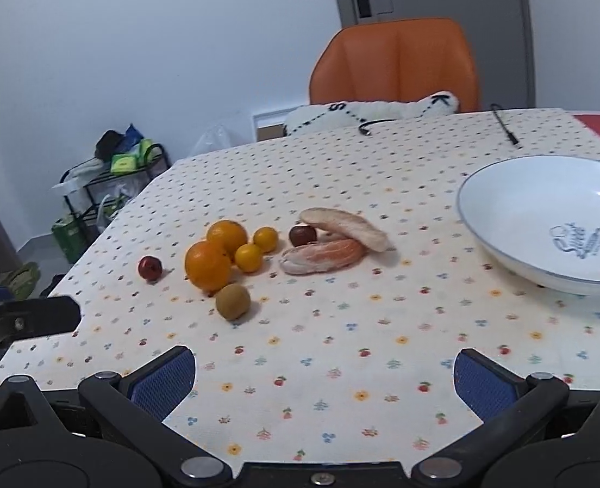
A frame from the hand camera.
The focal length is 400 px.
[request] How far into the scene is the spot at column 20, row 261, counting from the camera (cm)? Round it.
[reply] 239
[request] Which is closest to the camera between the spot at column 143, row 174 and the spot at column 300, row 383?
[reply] spot at column 300, row 383
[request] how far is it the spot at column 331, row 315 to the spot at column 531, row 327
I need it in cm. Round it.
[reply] 14
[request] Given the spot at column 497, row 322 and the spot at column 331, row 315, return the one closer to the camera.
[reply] spot at column 497, row 322
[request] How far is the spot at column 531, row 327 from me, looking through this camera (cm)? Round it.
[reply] 23
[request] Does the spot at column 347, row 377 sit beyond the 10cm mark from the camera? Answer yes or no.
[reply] Yes.
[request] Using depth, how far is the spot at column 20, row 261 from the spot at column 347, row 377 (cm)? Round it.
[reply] 295
